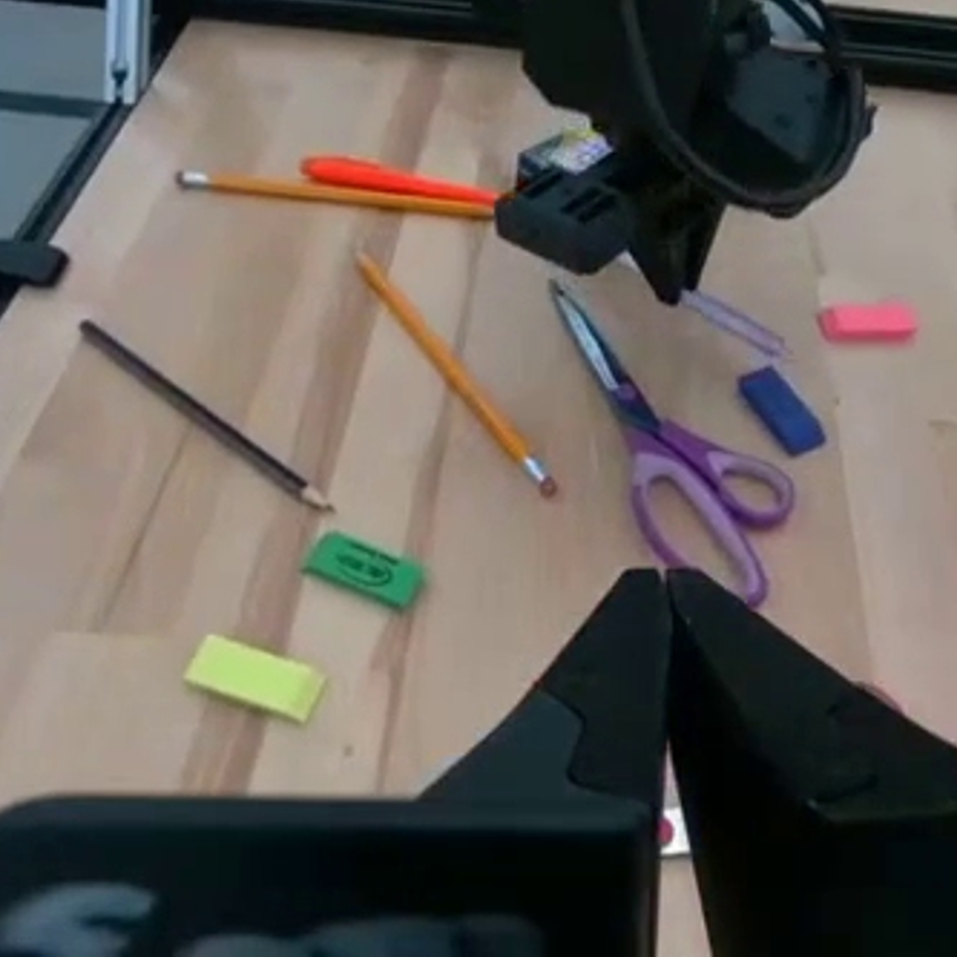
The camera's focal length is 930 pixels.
Question: Suppose a detector swapped the horizontal pixel positions of the dark pencil @ 196,412 and the orange pencil @ 386,291, with x growing rightward. Would the x-value it gives the dark pencil @ 196,412 be too small or too large?
Answer: too large

Question: With x increasing to the right across the image, is the x-coordinate of the orange pencil @ 386,291 greater than that of the dark pencil @ 196,412?
Answer: yes

